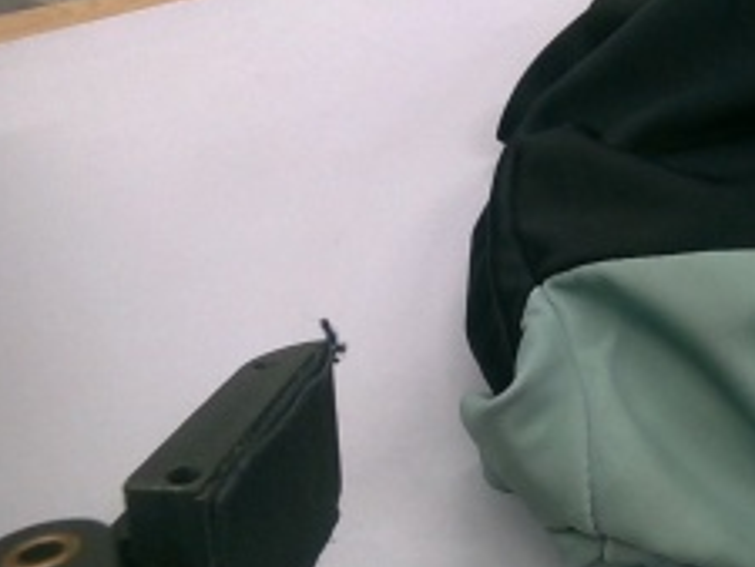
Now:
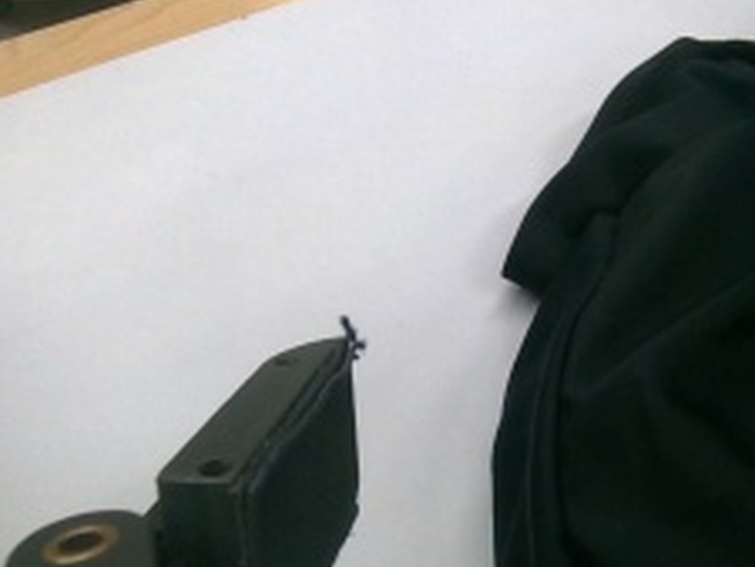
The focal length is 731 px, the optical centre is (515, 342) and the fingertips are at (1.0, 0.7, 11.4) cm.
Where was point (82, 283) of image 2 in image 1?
[145, 144]
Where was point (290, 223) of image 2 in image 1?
[323, 106]
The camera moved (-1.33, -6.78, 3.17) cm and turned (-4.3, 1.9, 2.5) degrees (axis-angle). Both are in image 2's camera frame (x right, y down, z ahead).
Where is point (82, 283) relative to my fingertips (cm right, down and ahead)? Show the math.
Same point in image 1: (145, 144)
Lens distortion: small
Corrected for the turn = (145, 144) rotated by (4.3, -1.9, -2.5) degrees = (95, 97)
Parallax in y = 97 − 283 = -186 px
Pixels from centre = 97 − 342 = -245 px
Depth = (focal length × move down − pixels from centre × move ahead) / parallax = (731 × (-6.78) − (-245) × 3.17) / (-186) = (-4956.18 − (-776.65)) / (-186) = -4179.53 / (-186) = 22.5 cm
Right of the camera ≈ -13.5 cm
Down from the camera ≈ -1.8 cm
Offset = (right, down, depth) − fingertips = (-13.5, -1.8, 22.5) − (1.0, 0.7, 11.4) = (-14.5, -2.5, 11.1) cm
Is that point where the fingertips would close? no
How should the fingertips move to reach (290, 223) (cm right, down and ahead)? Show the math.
Same point in image 1: (323, 106)
Lens distortion: small
Corrected for the turn = (323, 106) rotated by (4.3, -1.9, -2.5) degrees = (279, 51)
Parallax in y = 51 − 223 = -172 px
Pixels from centre = 51 − 342 = -291 px
Depth = (focal length × move down − pixels from centre × move ahead) / parallax = (731 × (-6.78) − (-291) × 3.17) / (-172) = (-4956.18 − (-922.47)) / (-172) = -4033.71 / (-172) = 23.5 cm
Right of the camera = (x − centre x) × depth / focal length = (290 − 515) × 23.5 / 731 = -7.2 cm
Down from the camera = (y − centre y) × depth / focal length = (223 − 342) × 23.5 / 731 = -3.8 cm
Offset = (right, down, depth) − fingertips = (-7.2, -3.8, 23.5) − (1.0, 0.7, 11.4) = (-8.2, -4.5, 12.1) cm
Is that point where the fingertips would close? no
